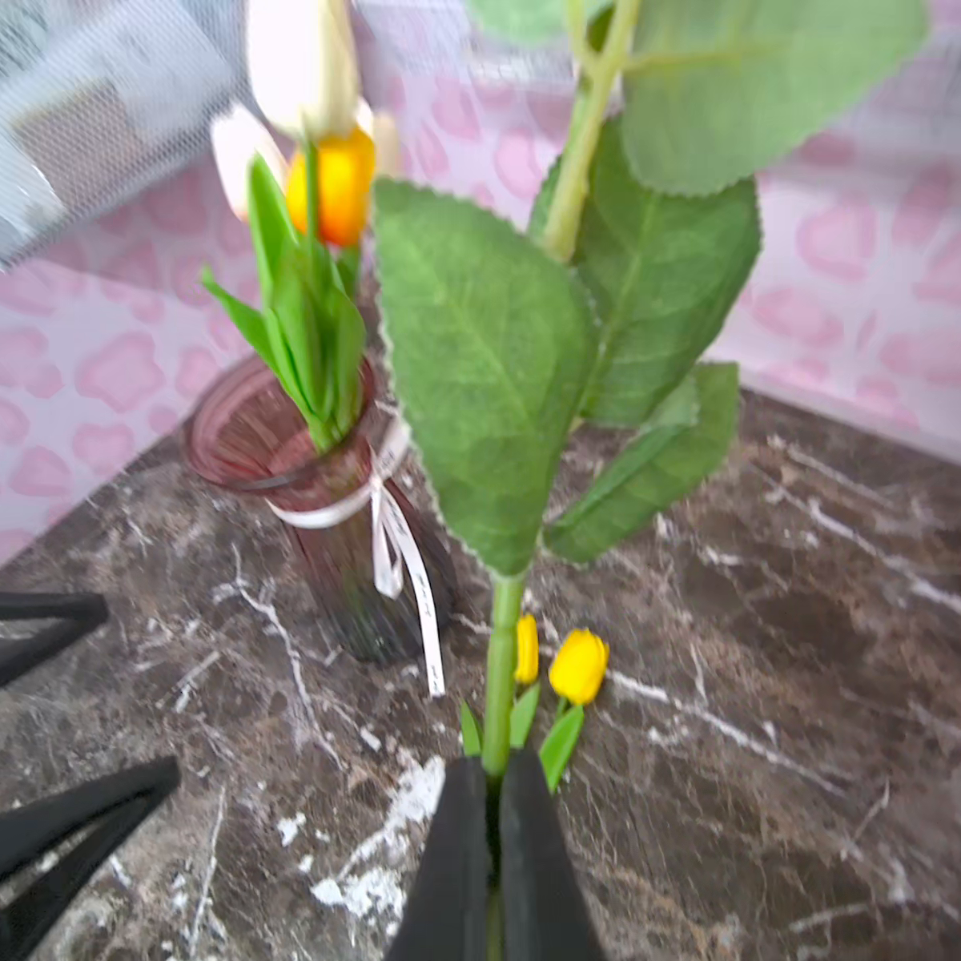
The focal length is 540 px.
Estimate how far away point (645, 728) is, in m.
0.360
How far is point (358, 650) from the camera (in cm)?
38.7
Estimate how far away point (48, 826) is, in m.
0.159
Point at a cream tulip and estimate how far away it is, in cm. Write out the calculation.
Location: (300, 42)
Edges: (248, 70), (357, 70)
Size in pixels = 357 - 248 = 109 px
Physical size ≈ 3.4 cm
Depth = focal length · physical size / size in pixels = 540 · 3.4 / 109 = 16.8 cm
